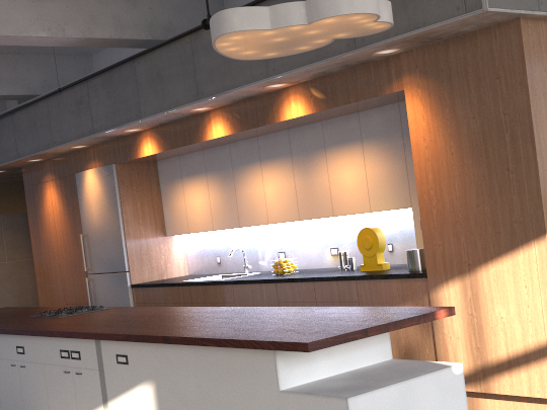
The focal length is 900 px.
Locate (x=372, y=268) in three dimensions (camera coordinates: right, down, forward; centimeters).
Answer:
(85, 55, 768)

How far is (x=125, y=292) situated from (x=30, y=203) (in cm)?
264

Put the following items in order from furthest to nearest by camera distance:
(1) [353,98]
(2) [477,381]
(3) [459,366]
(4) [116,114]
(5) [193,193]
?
(5) [193,193]
(4) [116,114]
(1) [353,98]
(2) [477,381]
(3) [459,366]

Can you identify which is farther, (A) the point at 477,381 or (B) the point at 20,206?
(B) the point at 20,206

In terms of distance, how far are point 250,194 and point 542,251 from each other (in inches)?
153

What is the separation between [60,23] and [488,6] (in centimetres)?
417

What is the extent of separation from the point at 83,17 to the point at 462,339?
177 inches

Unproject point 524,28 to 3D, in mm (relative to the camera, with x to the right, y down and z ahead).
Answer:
(1654, -1163, 5976)

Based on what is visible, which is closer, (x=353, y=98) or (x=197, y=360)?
(x=197, y=360)

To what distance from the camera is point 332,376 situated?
5123 millimetres

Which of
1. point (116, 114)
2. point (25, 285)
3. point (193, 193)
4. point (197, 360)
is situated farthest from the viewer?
point (25, 285)

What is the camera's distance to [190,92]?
319 inches

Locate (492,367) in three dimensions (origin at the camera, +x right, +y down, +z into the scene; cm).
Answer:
(156, 116, 637)

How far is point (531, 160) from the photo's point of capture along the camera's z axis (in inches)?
235

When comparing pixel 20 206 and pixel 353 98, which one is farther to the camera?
pixel 20 206

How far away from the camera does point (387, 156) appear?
25.4ft

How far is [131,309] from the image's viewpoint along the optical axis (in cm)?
784

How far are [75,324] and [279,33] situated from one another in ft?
10.2

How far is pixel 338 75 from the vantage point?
7332mm

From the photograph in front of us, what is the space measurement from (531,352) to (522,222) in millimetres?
895

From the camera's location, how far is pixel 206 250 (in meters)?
10.4

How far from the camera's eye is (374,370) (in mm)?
5154

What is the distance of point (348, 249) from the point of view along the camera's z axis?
855 centimetres
